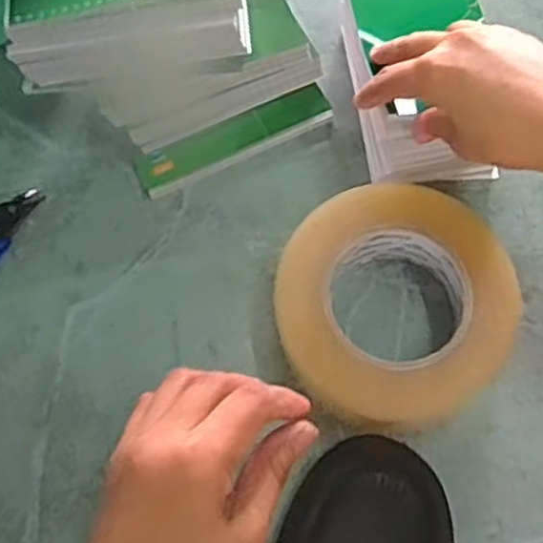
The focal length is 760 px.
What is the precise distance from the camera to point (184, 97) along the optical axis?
47.1 centimetres

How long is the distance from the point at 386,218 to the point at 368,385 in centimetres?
8.9

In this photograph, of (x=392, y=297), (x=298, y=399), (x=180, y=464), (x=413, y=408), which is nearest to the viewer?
(x=180, y=464)

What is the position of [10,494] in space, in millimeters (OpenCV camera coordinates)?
(-141, 119, 461)

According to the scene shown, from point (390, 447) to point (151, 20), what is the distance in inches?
10.69

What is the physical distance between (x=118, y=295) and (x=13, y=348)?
0.218ft

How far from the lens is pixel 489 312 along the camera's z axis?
1.357 ft

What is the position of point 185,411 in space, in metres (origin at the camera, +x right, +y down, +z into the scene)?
(-0.035, 0.058, 0.341)

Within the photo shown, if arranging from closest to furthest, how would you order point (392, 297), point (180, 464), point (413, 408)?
point (180, 464) < point (413, 408) < point (392, 297)

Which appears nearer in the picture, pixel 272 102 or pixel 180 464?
pixel 180 464

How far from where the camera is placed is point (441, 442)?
0.442 m

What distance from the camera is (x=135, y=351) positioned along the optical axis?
0.477 metres

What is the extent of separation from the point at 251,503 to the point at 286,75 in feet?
0.869

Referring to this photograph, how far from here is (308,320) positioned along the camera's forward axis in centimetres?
41.5

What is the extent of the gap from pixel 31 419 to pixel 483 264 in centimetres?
27.2

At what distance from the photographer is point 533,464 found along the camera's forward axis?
43.8cm

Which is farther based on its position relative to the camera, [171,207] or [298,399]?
[171,207]

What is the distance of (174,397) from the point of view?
0.356 m

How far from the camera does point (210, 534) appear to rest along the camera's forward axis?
318mm

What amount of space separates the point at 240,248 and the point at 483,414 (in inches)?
6.95

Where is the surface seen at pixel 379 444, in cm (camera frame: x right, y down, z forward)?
(5.9, 9.2, 42.8)

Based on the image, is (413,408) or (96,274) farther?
(96,274)

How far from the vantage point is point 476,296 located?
416 millimetres
